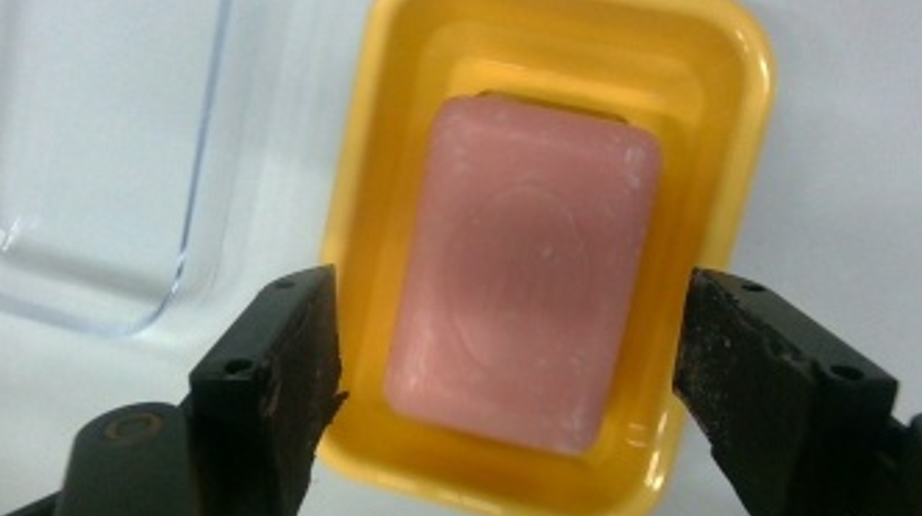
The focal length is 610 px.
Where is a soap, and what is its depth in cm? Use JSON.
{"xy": [526, 273], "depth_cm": 13.5}
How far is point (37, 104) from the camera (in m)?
0.19
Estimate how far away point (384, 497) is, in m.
0.19
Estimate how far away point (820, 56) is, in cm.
16.0
